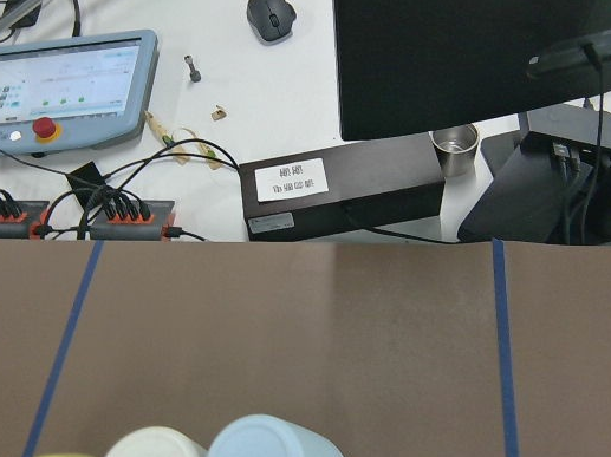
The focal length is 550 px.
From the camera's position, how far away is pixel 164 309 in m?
0.518

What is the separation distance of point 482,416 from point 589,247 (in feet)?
0.616

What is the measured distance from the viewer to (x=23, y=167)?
773 mm

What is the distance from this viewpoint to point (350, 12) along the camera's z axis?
0.419 meters

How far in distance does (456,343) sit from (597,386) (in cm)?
11.3

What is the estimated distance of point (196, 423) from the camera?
1.503ft

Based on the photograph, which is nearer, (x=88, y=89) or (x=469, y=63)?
(x=469, y=63)

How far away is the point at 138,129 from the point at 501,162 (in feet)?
1.606

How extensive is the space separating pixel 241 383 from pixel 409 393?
0.143 meters

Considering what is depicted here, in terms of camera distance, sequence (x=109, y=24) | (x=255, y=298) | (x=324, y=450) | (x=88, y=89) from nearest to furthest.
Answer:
1. (x=324, y=450)
2. (x=255, y=298)
3. (x=88, y=89)
4. (x=109, y=24)

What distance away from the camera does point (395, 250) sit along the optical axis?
52.0 centimetres

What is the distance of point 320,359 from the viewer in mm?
474

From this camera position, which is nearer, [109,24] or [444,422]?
[444,422]

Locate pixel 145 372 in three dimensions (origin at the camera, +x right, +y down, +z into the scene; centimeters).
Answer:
(-14.3, 13.0, 48.8)

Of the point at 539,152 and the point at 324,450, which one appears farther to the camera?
the point at 539,152

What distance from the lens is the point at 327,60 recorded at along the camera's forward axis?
82.3 centimetres

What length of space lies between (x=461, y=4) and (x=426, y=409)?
0.321m

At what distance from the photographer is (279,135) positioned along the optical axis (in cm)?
75.5

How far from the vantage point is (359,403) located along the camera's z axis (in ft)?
1.477

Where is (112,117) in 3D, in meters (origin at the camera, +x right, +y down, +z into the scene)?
(-0.269, -0.155, 0.768)

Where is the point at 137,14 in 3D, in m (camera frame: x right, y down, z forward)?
(-0.286, -0.364, 0.939)

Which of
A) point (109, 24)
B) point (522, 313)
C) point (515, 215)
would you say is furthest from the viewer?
point (109, 24)

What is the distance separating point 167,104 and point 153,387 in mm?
470
